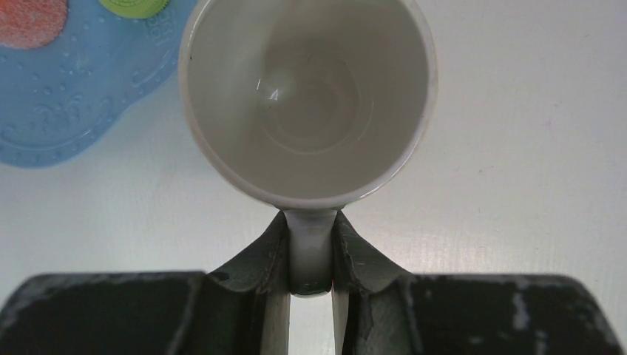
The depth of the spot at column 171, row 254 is 20.9cm.
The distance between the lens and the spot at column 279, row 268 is 8.1cm.
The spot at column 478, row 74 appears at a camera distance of 17.7cm.
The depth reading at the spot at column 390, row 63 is 11.6cm.
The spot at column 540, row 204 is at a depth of 19.2cm.
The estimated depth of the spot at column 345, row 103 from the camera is 17.0cm.
